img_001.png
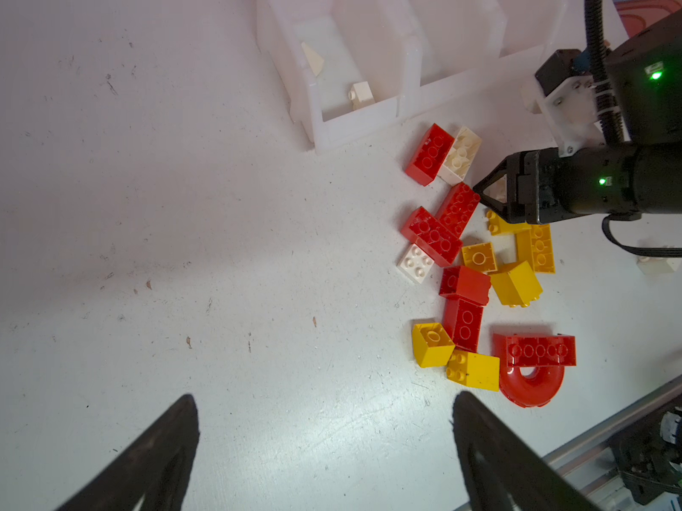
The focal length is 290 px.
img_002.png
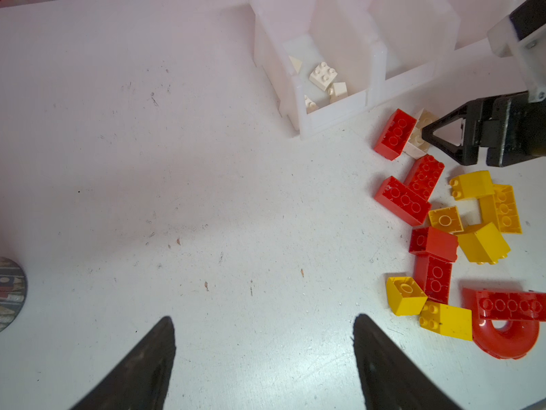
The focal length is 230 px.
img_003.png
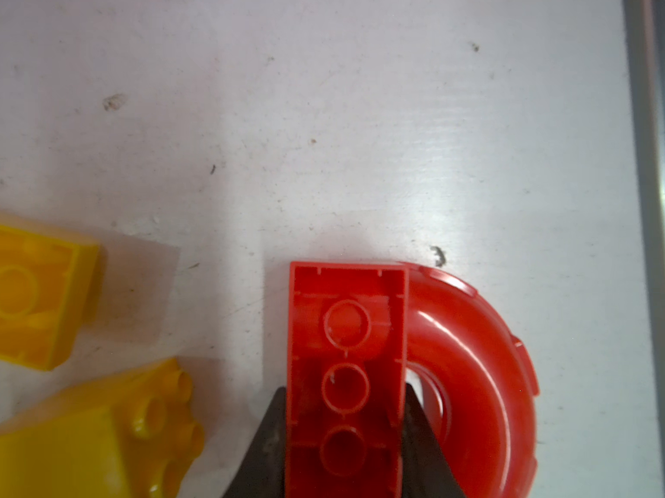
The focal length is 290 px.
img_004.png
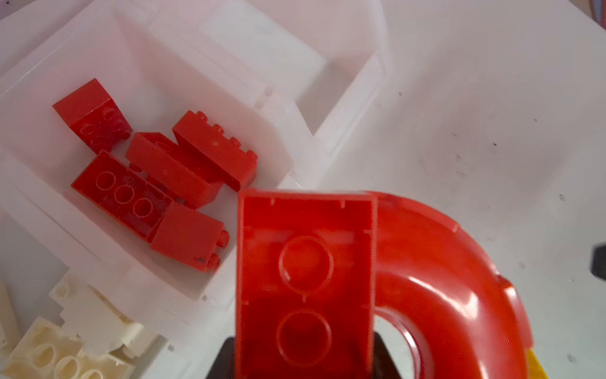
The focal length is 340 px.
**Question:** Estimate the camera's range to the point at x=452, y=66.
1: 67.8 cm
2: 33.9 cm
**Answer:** 2: 33.9 cm

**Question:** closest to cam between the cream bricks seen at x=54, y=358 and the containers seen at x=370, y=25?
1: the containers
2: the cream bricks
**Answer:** 2: the cream bricks

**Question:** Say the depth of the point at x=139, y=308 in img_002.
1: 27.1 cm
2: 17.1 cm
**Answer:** 1: 27.1 cm

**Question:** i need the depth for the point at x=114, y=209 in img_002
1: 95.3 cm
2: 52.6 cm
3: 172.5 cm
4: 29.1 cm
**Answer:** 4: 29.1 cm

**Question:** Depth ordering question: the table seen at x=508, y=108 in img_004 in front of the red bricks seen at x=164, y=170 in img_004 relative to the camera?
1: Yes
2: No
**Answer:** 2: No

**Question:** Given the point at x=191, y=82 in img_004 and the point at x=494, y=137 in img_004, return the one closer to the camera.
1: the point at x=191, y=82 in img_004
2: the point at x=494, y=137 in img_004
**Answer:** 1: the point at x=191, y=82 in img_004

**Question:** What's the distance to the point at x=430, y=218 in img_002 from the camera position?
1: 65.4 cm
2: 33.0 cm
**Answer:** 2: 33.0 cm

